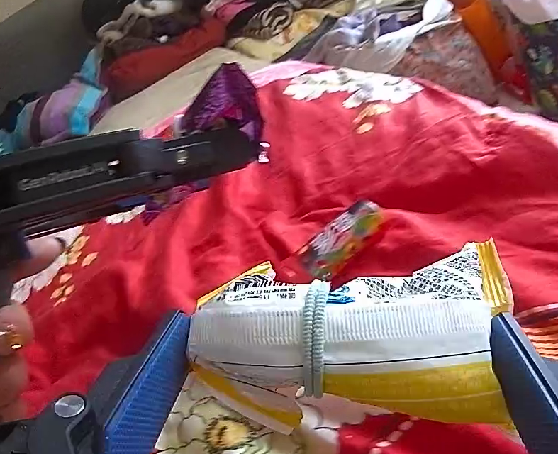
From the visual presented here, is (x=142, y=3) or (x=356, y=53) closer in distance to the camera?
(x=356, y=53)

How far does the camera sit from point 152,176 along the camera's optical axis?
4.99 inches

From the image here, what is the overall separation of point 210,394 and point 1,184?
0.631 ft

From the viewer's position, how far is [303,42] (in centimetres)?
160.6

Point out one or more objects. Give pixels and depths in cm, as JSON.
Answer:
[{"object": "small colourful wrapper", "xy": [344, 239], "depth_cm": 30.7}]

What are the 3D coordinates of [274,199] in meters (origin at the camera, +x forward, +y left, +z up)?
(0.415, 0.004, 0.026)

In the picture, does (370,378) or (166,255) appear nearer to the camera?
(370,378)

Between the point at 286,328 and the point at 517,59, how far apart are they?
5.564 feet

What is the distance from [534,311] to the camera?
0.218m

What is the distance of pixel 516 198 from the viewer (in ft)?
0.979

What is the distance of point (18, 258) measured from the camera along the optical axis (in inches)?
5.48

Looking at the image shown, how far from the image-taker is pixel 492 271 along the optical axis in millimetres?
118

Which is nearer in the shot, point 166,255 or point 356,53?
point 166,255

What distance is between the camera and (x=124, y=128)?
1.142 m

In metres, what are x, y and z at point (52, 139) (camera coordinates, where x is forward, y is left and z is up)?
(1.142, 0.674, 0.243)

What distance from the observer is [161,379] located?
9.5 centimetres

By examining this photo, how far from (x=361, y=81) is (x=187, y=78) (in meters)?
0.867

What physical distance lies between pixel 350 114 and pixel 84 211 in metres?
0.428
